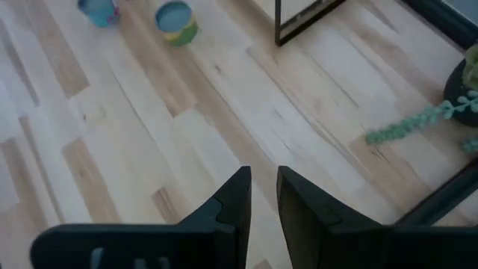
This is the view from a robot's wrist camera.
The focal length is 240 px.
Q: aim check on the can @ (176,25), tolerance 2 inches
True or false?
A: false
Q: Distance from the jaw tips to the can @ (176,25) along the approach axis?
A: Measured along the approach axis, the fingertips are short of the can @ (176,25) by 33 centimeters.
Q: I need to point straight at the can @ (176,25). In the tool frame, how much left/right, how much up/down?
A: The sideways and vertical offset from the gripper's axis to the can @ (176,25) is 12 centimeters to the left and 9 centimeters up.
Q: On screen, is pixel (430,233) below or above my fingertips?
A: In the photo, pixel (430,233) is below the fingertips.
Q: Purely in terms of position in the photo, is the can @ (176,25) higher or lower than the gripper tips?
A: In the photo, the can @ (176,25) appears higher than the gripper tips.
